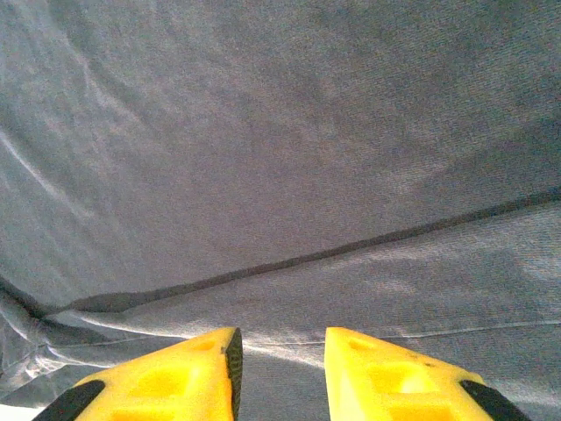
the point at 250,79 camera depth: 16.8 cm.
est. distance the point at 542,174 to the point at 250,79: 12.9 cm.
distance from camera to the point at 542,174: 12.3 cm.
